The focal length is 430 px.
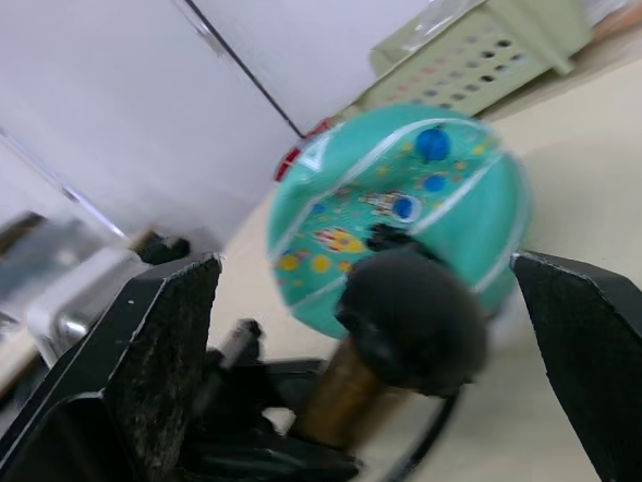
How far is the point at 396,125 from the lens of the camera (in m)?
0.248

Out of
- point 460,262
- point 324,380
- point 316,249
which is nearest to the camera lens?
point 324,380

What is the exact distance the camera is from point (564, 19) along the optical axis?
1.338 ft

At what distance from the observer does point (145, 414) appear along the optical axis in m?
0.065

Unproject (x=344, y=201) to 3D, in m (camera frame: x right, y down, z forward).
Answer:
(0.016, -0.025, 0.272)

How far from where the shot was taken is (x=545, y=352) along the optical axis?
0.089 metres

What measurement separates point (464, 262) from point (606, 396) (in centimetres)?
16.8

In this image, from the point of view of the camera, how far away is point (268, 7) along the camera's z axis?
86.4 centimetres

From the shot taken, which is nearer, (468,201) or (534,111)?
(468,201)

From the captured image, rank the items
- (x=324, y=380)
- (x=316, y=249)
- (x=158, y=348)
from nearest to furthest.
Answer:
(x=158, y=348), (x=324, y=380), (x=316, y=249)

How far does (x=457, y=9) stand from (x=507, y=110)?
128mm

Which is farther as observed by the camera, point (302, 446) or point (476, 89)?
point (476, 89)

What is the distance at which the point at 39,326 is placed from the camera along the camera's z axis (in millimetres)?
160

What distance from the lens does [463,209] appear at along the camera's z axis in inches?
9.31

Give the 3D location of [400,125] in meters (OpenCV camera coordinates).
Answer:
(0.046, -0.066, 0.246)

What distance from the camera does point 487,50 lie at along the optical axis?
443 mm

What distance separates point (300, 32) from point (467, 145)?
29.33 inches

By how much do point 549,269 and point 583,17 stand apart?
1.447ft

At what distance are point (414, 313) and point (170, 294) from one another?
50 millimetres

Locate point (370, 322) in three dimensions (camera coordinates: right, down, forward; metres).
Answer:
(0.011, 0.018, 0.096)

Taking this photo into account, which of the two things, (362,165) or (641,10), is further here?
(641,10)

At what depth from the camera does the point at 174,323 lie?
2.99 inches
